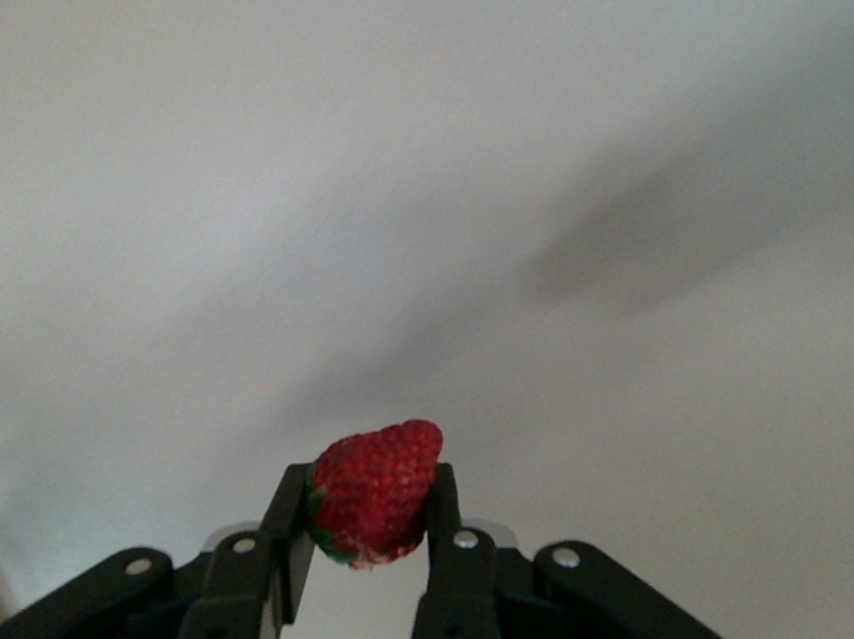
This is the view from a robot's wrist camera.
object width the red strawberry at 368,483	2.8cm
